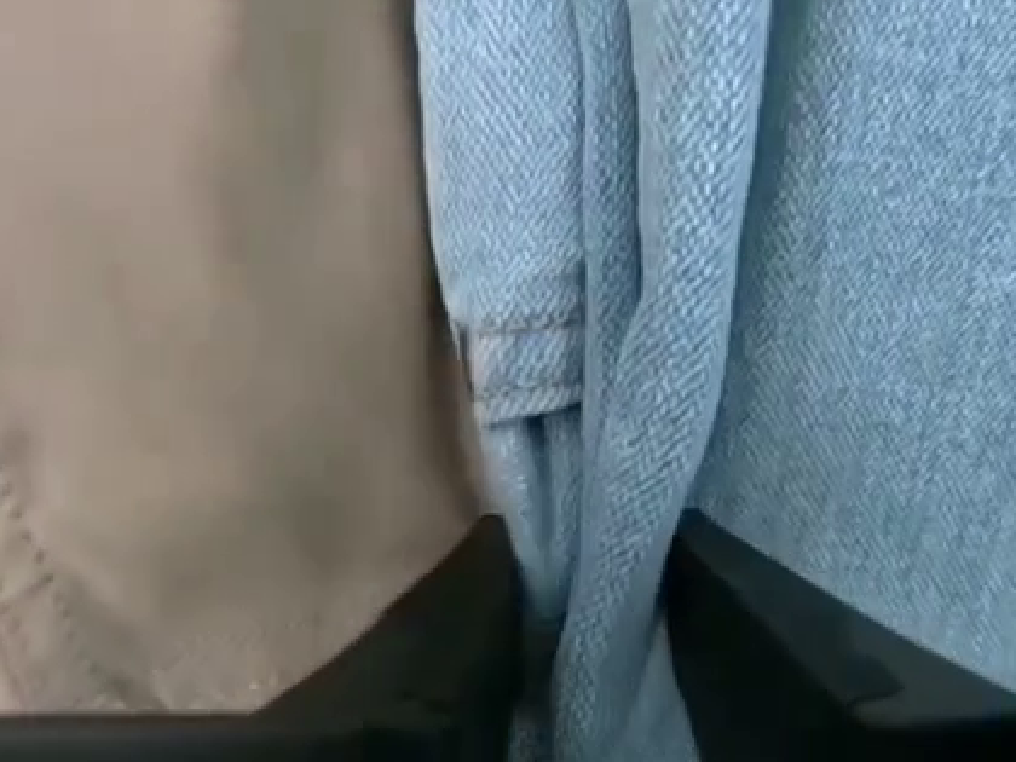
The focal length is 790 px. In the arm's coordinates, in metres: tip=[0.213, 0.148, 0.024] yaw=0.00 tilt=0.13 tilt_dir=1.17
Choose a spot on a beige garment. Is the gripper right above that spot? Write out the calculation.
Beige garment: at (100, 371)
Going straight down, the gripper lands at: (596, 564)
Error right in the picture ≈ -0.064 m
Error up in the picture ≈ 0.027 m
Picture right, in the arm's axes = (cos(yaw), sin(yaw)) = (cos(0.00), sin(0.00)) = (1.000, 0.000)
Picture up, in the arm's axes = (-sin(yaw), cos(yaw)) = (0.000, 1.000)
Move = error right * picture right + error up * picture up = -0.064 * (1.000, 0.000) + 0.027 * (0.000, 1.000) = (-0.064, 0.027) m
Goal = tip + move = (0.213, 0.148) + (-0.064, 0.027) = (0.149, 0.175) m
Distance to move = sqrt((-0.064)^2 + 0.027^2) = 0.069 m
Lined up (within 0.02 m)? 0.069 >= 0.02, so no
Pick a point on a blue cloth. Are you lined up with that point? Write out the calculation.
Blue cloth: at (864, 233)
Going straight down, the gripper lands at: (596, 564)
Error right in the picture ≈ 0.034 m
Error up in the picture ≈ 0.045 m
Picture right, in the arm's axes = (cos(yaw), sin(yaw)) = (cos(0.00), sin(0.00)) = (1.000, 0.000)
Picture up, in the arm's axes = (-sin(yaw), cos(yaw)) = (0.000, 1.000)
Move = error right * picture right + error up * picture up = 0.034 * (1.000, 0.000) + 0.045 * (0.000, 1.000) = (0.034, 0.045) m
Goal = tip + move = (0.213, 0.148) + (0.034, 0.045) = (0.247, 0.193) m
Distance to move = sqrt(0.034^2 + 0.045^2) = 0.056 m
Lined up (within 0.02 m)? 0.056 >= 0.02, so no
